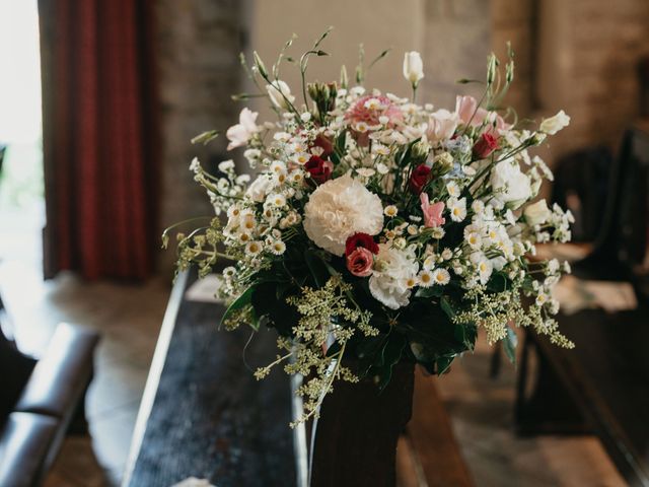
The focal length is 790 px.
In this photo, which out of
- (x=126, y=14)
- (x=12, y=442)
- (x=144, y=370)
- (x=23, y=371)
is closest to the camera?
(x=12, y=442)

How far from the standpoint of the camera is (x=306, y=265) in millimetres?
1184

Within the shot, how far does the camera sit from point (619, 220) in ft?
10.3

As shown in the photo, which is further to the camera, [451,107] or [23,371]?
[451,107]

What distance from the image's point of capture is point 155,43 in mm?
4492

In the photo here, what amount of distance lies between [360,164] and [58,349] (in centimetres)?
162

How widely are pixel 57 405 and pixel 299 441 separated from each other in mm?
780

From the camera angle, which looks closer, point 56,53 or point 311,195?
point 311,195

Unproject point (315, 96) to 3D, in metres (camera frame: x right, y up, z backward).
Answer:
(-0.01, 0.24, -1.27)

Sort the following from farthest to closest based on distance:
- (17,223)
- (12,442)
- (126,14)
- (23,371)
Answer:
1. (17,223)
2. (126,14)
3. (23,371)
4. (12,442)

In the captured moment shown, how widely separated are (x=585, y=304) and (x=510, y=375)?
0.82m

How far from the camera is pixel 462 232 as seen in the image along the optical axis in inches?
46.3

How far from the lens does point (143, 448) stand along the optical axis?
5.74 feet

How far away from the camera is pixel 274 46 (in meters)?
3.84

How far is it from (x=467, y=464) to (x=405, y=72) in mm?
1907

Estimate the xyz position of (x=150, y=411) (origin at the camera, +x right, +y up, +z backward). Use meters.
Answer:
(-0.42, -0.41, -1.92)

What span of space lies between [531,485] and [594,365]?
0.58 metres

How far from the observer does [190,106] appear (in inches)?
180

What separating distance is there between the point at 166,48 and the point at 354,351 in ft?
12.1

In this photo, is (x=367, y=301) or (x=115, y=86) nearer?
(x=367, y=301)

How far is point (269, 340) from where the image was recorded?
2404mm

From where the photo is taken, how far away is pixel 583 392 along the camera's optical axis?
2.29m

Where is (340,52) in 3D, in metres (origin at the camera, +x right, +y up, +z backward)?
(0.08, 0.92, -3.78)
